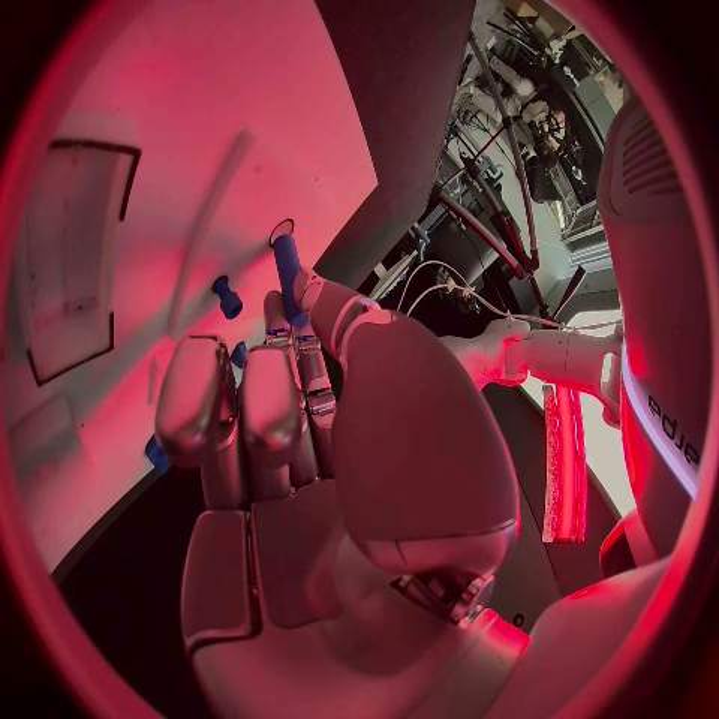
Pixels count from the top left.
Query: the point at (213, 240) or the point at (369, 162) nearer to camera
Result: The point at (213, 240).
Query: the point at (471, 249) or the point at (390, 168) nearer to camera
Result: The point at (390, 168).
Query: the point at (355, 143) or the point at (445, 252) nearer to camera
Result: The point at (355, 143).
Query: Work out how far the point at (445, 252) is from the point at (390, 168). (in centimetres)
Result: 132.5 centimetres.
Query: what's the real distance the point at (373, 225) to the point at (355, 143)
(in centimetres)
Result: 18.6 centimetres.
